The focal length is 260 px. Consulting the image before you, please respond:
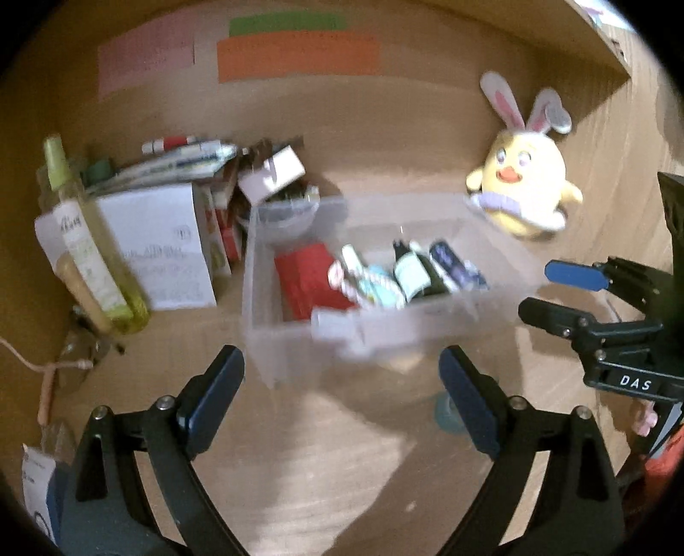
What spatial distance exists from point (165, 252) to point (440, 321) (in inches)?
9.72

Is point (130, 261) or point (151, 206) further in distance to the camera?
point (130, 261)

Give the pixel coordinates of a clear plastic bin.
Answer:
(298,342)

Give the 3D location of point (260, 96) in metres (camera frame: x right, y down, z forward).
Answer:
(-0.102, -0.227, 0.262)

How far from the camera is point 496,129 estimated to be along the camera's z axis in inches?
14.26

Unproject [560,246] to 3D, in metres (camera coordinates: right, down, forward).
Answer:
(0.399, -0.055, 0.355)

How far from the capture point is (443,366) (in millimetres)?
104

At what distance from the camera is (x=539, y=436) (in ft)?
0.160

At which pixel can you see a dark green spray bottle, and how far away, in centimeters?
(413,272), 23.6 centimeters

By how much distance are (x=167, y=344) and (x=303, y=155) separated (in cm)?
28.9

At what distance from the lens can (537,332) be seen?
9.05 inches

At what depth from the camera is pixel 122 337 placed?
21.0cm

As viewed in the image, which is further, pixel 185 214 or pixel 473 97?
pixel 473 97

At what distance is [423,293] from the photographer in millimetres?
223

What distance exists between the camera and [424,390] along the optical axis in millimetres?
193

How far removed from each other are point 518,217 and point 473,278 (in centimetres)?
13.6

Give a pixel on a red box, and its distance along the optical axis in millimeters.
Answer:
[306,278], 240 millimeters

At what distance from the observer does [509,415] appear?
0.062 m

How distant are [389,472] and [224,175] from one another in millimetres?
296

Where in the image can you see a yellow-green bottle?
(90, 251)
